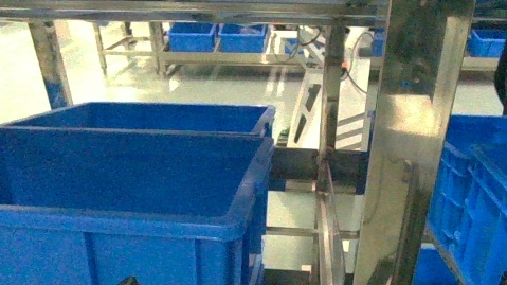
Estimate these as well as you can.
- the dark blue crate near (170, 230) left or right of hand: left
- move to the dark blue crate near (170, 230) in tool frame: left: 9.8 cm; down: 13.9 cm; forward: 20.8 cm
